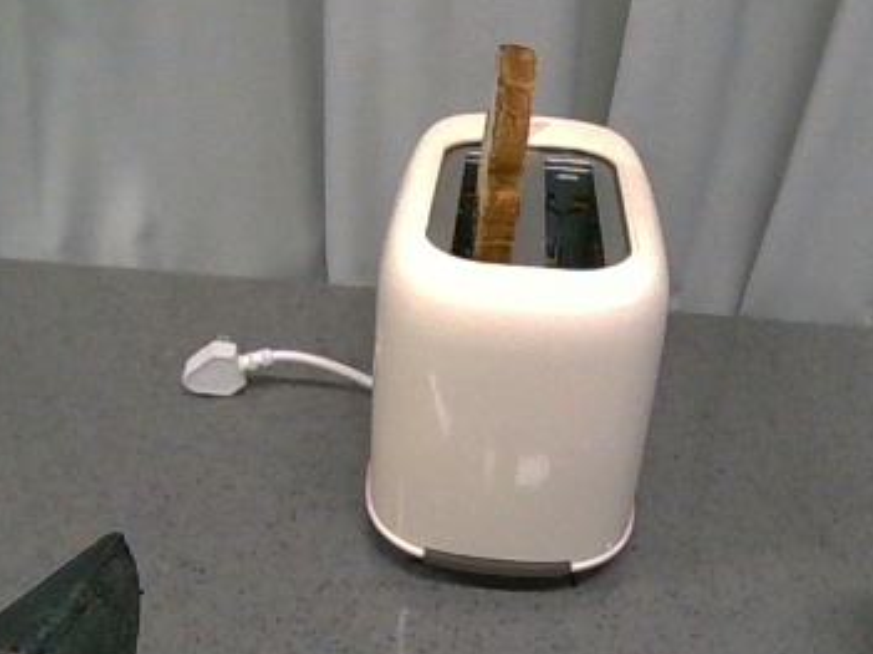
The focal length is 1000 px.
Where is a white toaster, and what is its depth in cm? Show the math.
Position in the image: (513, 369)
Edge pixels: (376, 334), (659, 358)
Size in pixels = sqrt((659 - 376)^2 + (358 - 334)^2) = 284 px
Physical size: about 12.3 cm
Depth = focal length * physical size / size in pixels = 1000 * 12.3 / 284 = 43.3 cm
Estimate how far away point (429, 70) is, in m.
0.651
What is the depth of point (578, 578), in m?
0.495
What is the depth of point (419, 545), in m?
0.476
